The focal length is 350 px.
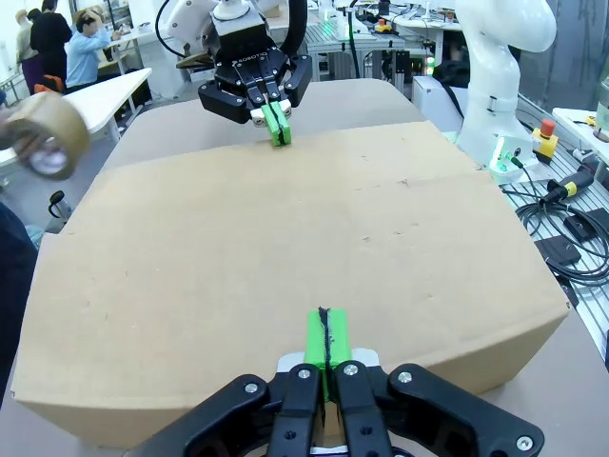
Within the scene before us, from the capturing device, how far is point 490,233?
7.91 inches

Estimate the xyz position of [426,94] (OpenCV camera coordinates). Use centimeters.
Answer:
(70.5, -77.9, 175.5)

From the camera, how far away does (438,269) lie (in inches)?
7.29

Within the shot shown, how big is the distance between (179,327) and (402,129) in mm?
268

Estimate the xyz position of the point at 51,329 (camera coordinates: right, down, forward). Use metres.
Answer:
(-0.158, 0.062, 0.170)

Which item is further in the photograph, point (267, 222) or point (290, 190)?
point (290, 190)

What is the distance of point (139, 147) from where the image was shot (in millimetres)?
585

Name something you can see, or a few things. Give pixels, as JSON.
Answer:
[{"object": "hand-held brown tape roll", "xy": [43, 133]}]

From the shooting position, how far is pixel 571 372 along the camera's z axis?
8.59 inches

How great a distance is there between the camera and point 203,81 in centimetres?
372.3

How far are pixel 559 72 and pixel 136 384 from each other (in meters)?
3.59

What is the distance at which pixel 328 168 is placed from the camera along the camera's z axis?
0.906 ft

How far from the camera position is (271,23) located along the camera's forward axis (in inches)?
66.61

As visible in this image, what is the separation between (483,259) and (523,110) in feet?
11.14

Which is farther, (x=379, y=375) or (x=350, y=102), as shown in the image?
(x=350, y=102)

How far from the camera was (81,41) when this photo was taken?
2.15 meters

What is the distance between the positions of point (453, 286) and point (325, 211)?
0.328 feet

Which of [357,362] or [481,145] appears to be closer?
[357,362]
